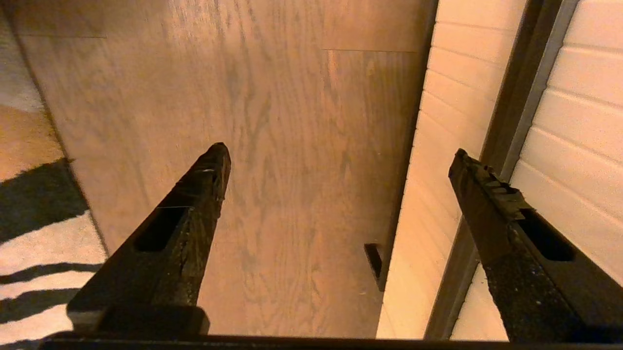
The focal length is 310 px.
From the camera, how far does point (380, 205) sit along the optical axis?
0.517m

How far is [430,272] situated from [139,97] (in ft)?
1.298

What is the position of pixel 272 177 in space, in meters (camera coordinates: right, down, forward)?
(-0.060, 0.000, 0.470)

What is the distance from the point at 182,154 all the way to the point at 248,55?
0.163 meters

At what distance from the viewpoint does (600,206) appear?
0.141 m

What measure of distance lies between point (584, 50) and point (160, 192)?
0.477 metres

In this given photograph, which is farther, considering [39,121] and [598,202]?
[39,121]

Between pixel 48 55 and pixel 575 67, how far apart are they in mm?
484

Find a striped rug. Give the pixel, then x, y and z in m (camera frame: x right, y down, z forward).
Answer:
[34, 233], at (-0.410, 0.082, 0.463)

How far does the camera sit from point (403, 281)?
385 mm

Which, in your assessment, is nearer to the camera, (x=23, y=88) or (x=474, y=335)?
(x=474, y=335)

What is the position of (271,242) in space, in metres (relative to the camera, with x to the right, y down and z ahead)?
(-0.068, 0.110, 0.530)

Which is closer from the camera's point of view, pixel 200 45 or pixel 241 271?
pixel 200 45

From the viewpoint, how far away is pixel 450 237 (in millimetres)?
275

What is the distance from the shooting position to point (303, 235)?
20.83 inches

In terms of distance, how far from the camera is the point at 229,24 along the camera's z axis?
36.6cm

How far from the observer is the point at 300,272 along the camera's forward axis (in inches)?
22.43

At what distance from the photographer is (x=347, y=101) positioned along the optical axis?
42.3 centimetres
